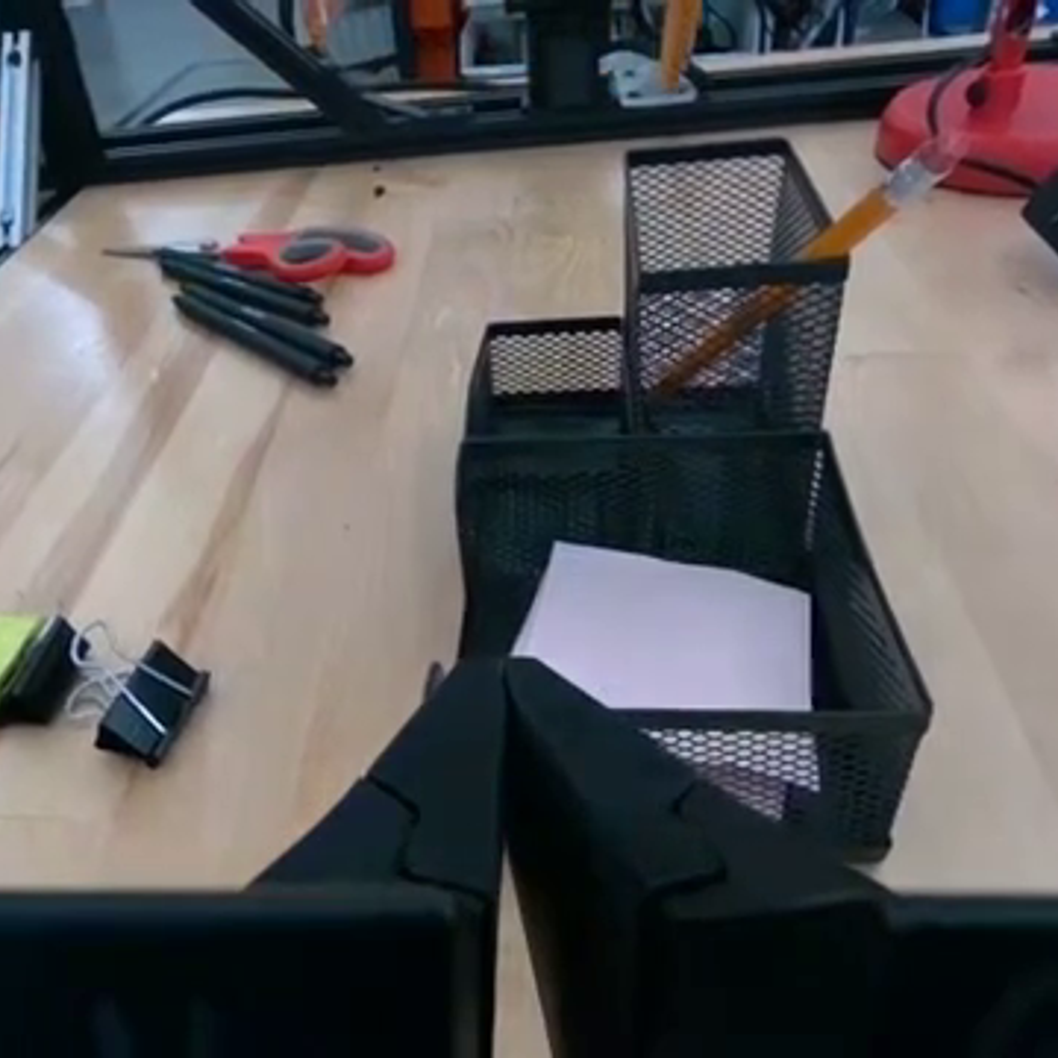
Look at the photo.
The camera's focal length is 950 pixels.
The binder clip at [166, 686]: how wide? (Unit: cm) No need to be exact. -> Approx. 2 centimetres
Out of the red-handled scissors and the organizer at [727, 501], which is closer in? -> The organizer
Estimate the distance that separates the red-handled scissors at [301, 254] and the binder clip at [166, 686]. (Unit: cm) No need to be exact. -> Approx. 31 centimetres
